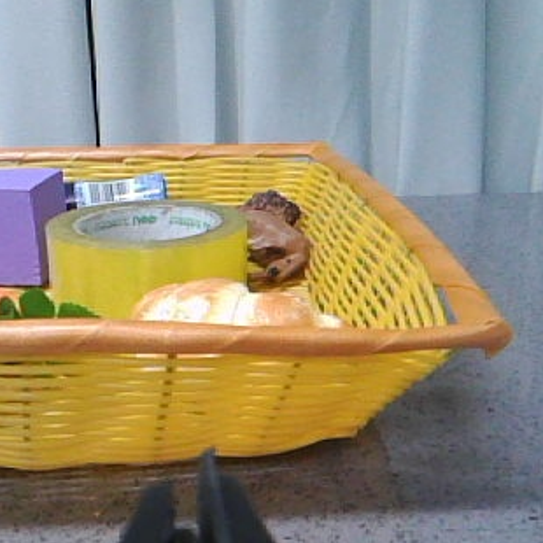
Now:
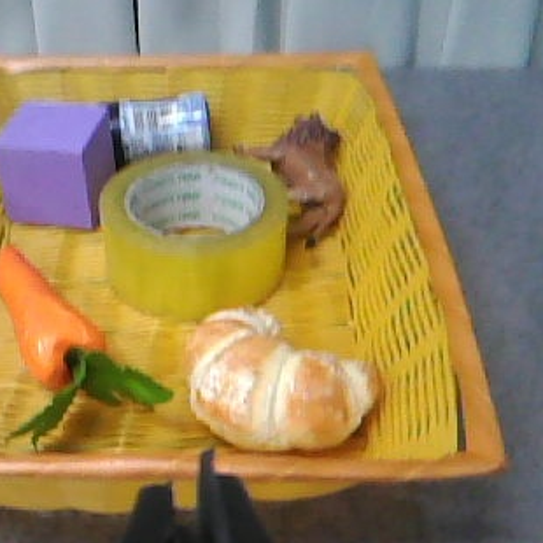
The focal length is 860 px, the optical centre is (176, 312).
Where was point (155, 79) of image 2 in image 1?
[112, 166]
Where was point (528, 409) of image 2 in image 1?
[532, 398]
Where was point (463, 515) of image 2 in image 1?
[472, 482]
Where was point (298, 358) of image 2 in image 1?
[258, 296]
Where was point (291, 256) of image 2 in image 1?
hidden
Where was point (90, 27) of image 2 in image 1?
hidden
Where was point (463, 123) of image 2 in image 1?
hidden
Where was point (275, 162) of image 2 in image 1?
hidden
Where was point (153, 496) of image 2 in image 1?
on the gripper
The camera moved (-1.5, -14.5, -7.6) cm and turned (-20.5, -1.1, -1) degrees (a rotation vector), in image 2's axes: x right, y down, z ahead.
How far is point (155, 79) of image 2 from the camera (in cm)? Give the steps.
Same point in image 1: (112, 166)
Lens distortion: small
With the camera's turn undone = (112, 166) rotated by (20.5, 1.1, 1) degrees = (127, -188)
Shift in y = -188 − 79 = -267 px
Pixels from centre = -188 − 312 = -500 px
Depth = (focal length × move down − pixels from centre × move ahead) / shift = (860 × (-14.5) − (-500) × (-7.6)) / (-267) = (-12470 − 3800) / (-267) = -16270 / (-267) = 60.9 cm
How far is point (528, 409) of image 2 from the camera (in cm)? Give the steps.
Same point in image 1: (532, 398)
Lens distortion: small
With the camera's turn undone = (532, 398) rotated by (20.5, 1.1, 1) degrees = (563, 91)
Shift in y = 91 − 409 = -318 px
Pixels from centre = 91 − 312 = -221 px
Depth = (focal length × move down − pixels from centre × move ahead) / shift = (860 × (-14.5) − (-221) × (-7.6)) / (-318) = (-12470 − 1679.6) / (-318) = -14149.6 / (-318) = 44.5 cm
